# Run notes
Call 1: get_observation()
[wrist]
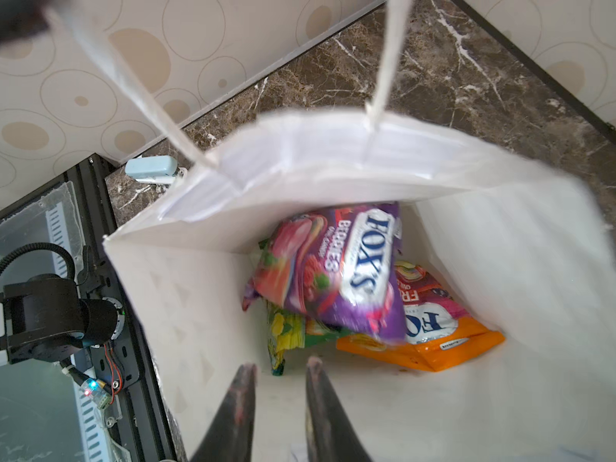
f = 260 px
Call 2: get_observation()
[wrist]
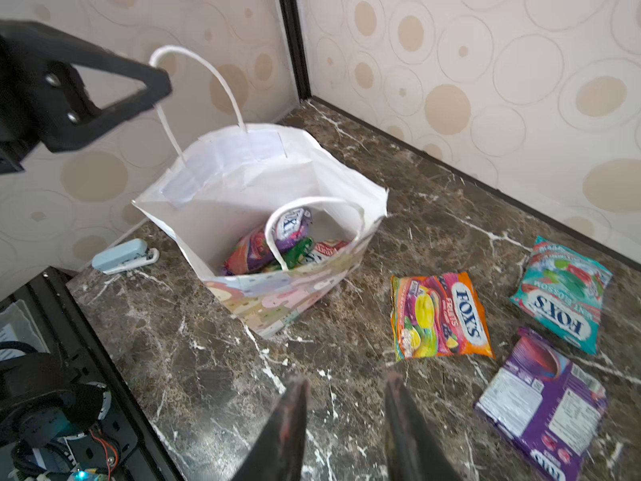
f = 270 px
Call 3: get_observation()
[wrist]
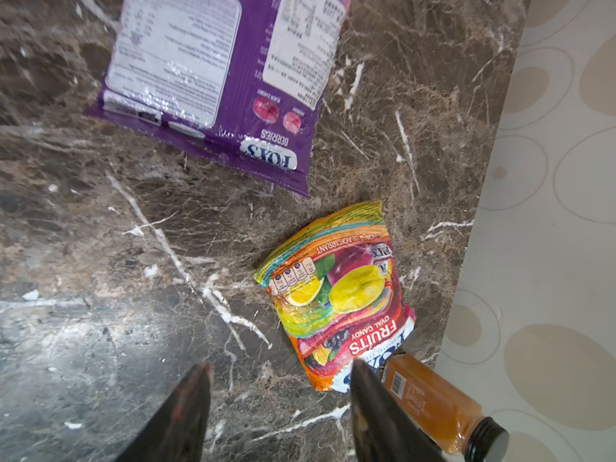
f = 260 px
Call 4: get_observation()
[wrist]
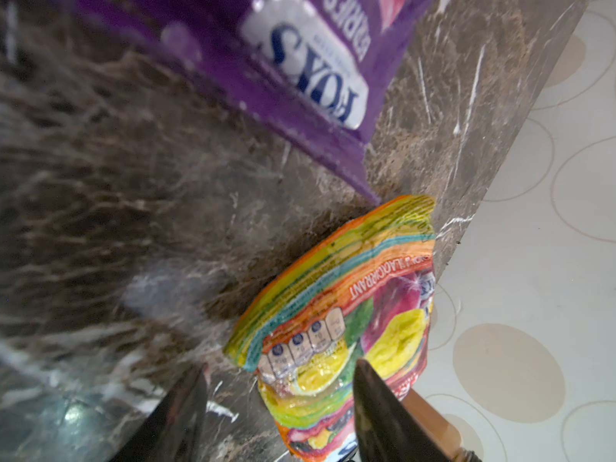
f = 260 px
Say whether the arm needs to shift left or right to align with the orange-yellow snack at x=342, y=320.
Right.
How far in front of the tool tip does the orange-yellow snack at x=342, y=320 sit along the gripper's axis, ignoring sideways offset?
1.5 centimetres.
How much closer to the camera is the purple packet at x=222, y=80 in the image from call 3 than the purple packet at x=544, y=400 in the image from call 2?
22.4 centimetres.
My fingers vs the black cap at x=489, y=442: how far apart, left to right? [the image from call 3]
Right by 17.6 centimetres.
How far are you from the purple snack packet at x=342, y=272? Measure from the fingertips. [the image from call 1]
10.7 centimetres.
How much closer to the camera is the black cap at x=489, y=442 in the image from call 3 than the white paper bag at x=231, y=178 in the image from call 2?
11.5 centimetres.
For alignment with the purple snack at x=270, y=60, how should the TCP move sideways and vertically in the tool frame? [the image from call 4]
Left by 0.1 centimetres; up by 9.2 centimetres.
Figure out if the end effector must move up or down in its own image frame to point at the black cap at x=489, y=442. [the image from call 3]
Down.
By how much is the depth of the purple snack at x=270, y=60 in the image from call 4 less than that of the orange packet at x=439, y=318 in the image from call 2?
37.4 centimetres.
